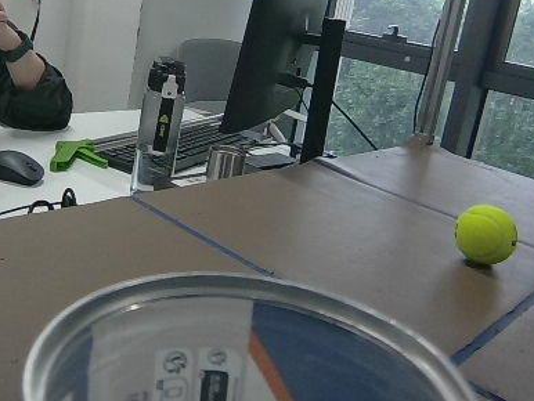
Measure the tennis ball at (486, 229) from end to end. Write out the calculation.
Actual size ≈ 6.7 cm
Endpoints: (486, 205), (486, 264)
Size in the image = 264 - 205 = 59 px
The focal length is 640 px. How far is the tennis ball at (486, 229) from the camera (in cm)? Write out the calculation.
Distance from the camera = focal length * actual size / size in the image = 640 * 6.7 / 59 = 72.7 cm
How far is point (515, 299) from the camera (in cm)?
66.5
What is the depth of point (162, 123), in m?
1.037
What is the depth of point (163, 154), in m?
1.052
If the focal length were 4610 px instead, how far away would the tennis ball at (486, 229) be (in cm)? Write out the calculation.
Distance from the camera = focal length * actual size / size in the image = 4610 * 6.7 / 59 = 523.5 cm
